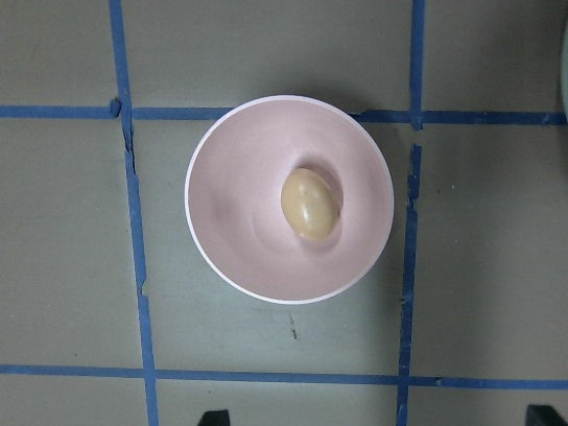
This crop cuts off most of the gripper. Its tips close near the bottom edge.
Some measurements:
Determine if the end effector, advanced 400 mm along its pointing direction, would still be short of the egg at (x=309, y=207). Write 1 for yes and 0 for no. 0
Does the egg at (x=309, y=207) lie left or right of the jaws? left
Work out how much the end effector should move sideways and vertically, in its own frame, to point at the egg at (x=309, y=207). left: 33 mm, up: 66 mm
